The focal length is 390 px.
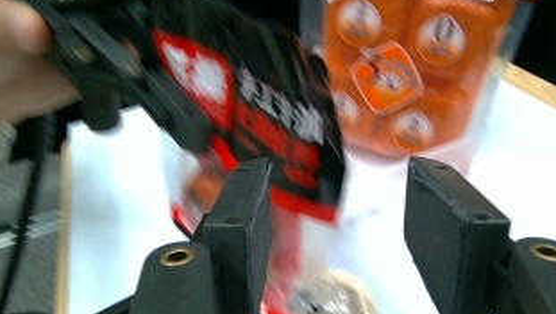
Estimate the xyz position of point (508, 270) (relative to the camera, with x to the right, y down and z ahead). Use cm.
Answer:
(4.1, 2.0, 6.5)

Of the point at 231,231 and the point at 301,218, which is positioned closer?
the point at 231,231

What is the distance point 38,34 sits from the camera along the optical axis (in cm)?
19.8

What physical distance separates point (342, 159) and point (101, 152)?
1.134 feet

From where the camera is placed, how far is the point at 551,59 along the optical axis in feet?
4.53

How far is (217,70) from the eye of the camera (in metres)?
0.17

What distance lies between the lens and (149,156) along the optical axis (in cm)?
41.6

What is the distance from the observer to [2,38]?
205mm

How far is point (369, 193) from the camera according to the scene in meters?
0.34

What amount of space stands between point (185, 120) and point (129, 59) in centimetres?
4.1

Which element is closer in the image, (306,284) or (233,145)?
(233,145)

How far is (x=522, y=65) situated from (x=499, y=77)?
1.41m

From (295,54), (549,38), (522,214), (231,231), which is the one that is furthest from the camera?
(549,38)

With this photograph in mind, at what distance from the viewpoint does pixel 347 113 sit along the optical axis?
1.156 feet

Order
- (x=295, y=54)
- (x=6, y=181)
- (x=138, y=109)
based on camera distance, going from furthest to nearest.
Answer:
(x=6, y=181)
(x=138, y=109)
(x=295, y=54)

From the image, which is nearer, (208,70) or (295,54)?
(295,54)

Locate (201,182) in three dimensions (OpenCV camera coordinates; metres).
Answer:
(-0.038, 0.013, 0.200)

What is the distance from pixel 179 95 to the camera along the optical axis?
0.18 meters

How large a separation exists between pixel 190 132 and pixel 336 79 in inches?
7.92

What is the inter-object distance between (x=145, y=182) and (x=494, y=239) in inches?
14.06

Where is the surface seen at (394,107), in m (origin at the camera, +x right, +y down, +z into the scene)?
(0.102, -0.043, 0.335)

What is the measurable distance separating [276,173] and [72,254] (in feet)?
0.79

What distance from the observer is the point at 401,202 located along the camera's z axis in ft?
1.08
